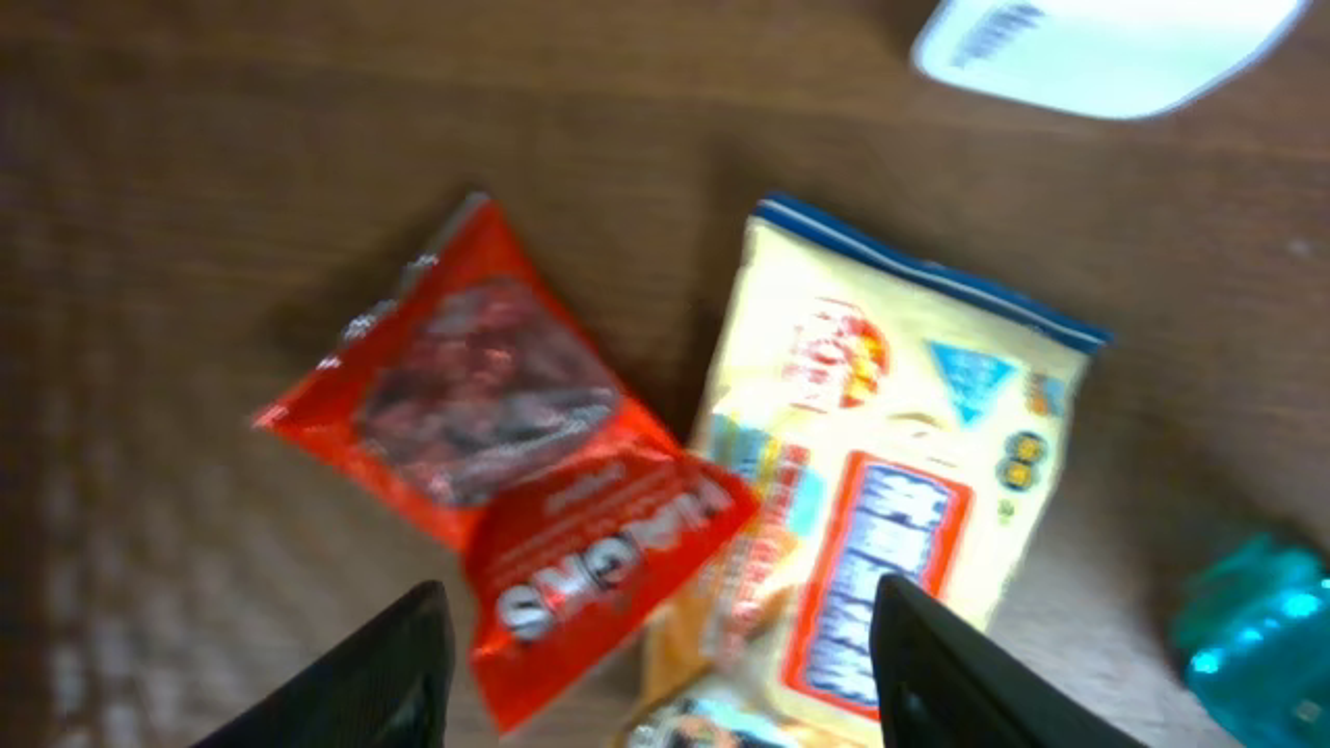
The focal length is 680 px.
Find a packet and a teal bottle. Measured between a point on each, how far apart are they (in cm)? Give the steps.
Packet: at (464, 406), depth ≈ 23.0 cm
Teal bottle: at (1254, 622), depth ≈ 25.1 cm
Offset in the image plane ≈ 30.1 cm
Depth offset = 25.1 − 23.0 = 2.1 cm
Distance = √(offset in the image plane² + depth offset²) = √(30.1² + 2.1²) = 30.2 cm
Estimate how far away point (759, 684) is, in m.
0.221
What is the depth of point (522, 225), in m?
0.256
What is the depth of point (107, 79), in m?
0.256
